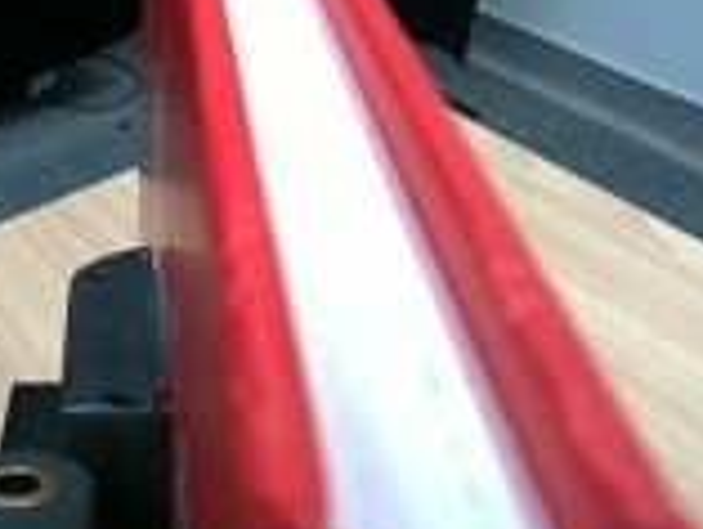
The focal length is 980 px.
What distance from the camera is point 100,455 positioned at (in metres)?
0.088

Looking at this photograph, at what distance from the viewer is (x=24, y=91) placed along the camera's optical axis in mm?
1780

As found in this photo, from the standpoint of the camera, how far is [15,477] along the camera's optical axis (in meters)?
0.076

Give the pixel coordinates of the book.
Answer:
(302, 244)

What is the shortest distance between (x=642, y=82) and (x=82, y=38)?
3.015 feet

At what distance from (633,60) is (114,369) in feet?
5.659

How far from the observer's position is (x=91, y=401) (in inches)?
3.54

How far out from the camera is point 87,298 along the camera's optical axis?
107 millimetres

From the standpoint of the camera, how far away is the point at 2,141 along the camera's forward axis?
165.4 cm

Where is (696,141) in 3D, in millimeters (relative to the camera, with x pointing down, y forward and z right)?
(-193, 1681, 521)

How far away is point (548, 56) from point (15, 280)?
4.940ft

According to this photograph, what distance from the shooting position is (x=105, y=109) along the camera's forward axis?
1.749m

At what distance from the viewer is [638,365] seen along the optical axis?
43.7cm

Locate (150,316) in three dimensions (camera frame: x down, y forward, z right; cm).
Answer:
(0.6, 10.6, -2.2)

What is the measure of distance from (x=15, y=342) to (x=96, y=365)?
0.345m
